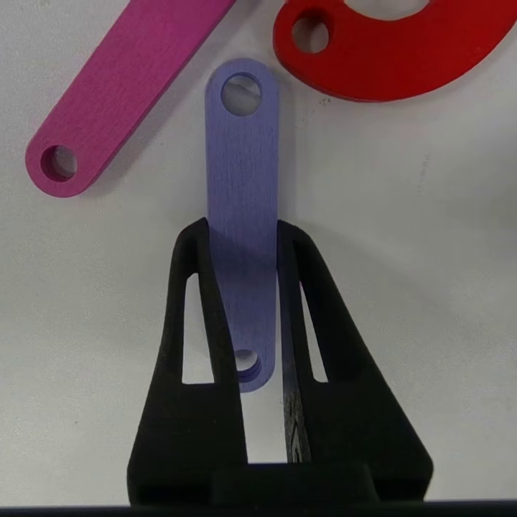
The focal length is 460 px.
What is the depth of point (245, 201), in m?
0.115
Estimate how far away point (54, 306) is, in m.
0.135
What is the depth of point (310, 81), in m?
0.112
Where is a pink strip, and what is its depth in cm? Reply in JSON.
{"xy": [160, 31], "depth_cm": 11.0}
